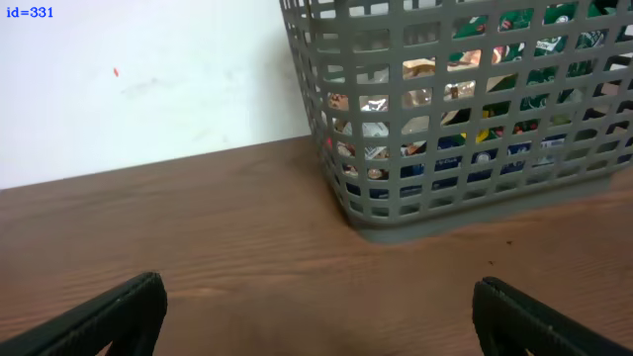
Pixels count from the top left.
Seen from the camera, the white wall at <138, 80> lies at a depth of five hundred thirty-eight millimetres.
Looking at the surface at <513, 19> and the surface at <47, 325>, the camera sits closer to the surface at <47, 325>.
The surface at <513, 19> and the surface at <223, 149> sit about five hundred eight millimetres from each other.
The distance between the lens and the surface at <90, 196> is five hundred twenty-one millimetres.
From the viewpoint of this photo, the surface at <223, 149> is six hundred twenty millimetres away.
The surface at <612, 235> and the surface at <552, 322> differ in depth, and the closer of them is the surface at <552, 322>.
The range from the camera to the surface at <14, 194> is five hundred fifty-six millimetres.
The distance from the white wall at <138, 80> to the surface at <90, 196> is two hundred seven millimetres.
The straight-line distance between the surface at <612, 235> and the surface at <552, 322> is three hundred sixty-four millimetres.
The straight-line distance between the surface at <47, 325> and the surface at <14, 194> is six hundred eighty-six millimetres.
